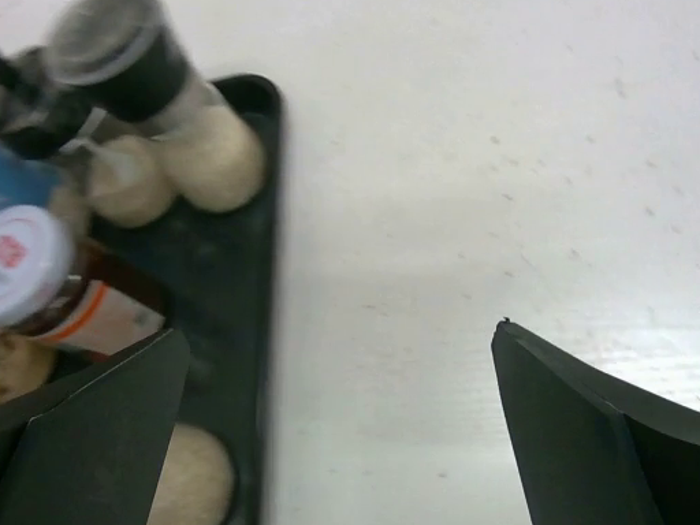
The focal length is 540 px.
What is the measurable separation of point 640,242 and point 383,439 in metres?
0.164

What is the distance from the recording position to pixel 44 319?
26.1 cm

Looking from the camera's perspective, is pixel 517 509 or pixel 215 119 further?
pixel 215 119

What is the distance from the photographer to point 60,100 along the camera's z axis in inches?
11.05

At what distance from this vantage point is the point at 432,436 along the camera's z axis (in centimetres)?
26.1

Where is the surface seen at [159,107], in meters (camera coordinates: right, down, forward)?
(-0.096, -0.078, 0.272)

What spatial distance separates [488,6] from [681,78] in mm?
133

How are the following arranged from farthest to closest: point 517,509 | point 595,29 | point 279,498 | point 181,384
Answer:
point 595,29, point 279,498, point 517,509, point 181,384

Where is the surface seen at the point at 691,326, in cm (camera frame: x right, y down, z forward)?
(16.0, 3.0, 24.8)

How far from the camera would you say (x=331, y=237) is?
0.324 metres

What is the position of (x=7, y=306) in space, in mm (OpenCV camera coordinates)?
(-157, 20, 246)

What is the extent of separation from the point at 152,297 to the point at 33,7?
0.402 meters

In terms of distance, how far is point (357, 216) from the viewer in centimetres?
32.5

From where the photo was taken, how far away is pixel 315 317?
0.306 metres

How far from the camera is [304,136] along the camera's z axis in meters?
0.364

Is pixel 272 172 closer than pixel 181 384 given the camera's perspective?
No

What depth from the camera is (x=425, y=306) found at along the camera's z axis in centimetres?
28.9

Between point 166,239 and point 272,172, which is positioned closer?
point 272,172

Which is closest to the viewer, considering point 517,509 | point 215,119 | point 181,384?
point 181,384

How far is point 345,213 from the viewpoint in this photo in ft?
1.079

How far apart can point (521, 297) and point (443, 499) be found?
107 millimetres

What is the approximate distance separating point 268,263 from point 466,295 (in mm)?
114

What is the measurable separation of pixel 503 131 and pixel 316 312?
0.506 ft
